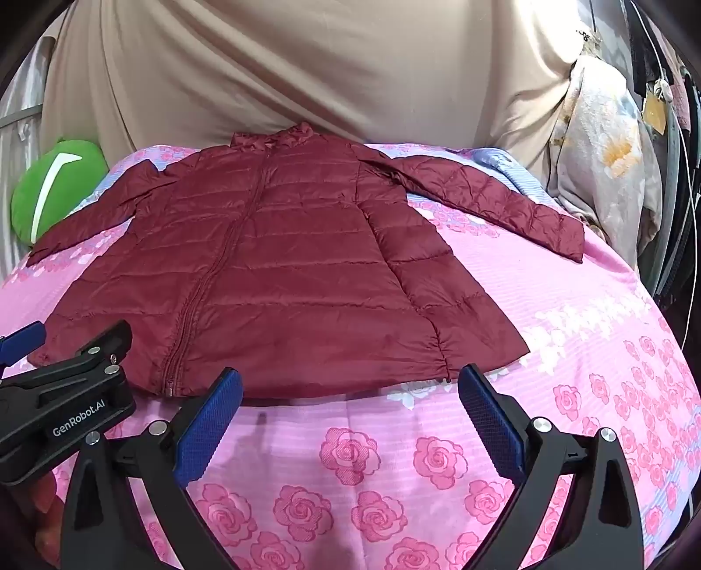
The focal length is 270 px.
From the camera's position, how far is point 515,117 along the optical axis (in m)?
0.50

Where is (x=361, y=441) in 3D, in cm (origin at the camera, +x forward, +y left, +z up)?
(16.3, -0.8, -9.9)

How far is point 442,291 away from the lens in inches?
9.93

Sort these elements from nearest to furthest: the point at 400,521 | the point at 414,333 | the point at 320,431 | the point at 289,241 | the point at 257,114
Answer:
1. the point at 400,521
2. the point at 320,431
3. the point at 414,333
4. the point at 289,241
5. the point at 257,114

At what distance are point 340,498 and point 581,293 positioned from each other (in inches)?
15.57

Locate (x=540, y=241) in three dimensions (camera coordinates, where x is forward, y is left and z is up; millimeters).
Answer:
(389, -338, 90)

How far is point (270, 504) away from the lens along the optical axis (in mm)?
125

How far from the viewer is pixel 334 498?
0.13 m

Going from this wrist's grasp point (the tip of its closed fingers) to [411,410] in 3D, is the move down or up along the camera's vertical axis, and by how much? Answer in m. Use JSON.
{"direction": "down", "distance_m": 0.048}

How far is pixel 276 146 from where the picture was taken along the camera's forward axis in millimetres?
594

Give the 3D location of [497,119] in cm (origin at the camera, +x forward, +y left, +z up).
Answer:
(53.5, -39.6, 46.1)

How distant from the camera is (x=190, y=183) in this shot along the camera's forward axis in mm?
493

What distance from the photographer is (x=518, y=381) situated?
189 mm

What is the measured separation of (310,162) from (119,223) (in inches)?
17.01

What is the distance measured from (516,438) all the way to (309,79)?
704mm

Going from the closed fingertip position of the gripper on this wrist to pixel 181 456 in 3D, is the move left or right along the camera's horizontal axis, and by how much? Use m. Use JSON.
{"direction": "left", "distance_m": 0.048}

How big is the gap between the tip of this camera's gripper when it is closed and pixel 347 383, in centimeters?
5.5

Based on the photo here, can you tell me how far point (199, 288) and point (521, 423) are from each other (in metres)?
0.28

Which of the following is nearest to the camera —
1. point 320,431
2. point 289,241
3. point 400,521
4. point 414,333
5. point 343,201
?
point 400,521

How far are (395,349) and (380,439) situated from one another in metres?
0.07

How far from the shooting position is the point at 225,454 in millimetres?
147

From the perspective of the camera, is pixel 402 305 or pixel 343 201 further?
pixel 343 201

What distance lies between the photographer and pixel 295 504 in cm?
12.7

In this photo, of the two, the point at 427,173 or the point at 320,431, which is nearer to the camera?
the point at 320,431

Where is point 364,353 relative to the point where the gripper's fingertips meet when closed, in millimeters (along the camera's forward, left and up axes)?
(65, -10, -7)

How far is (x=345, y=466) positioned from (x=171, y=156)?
30.46 inches
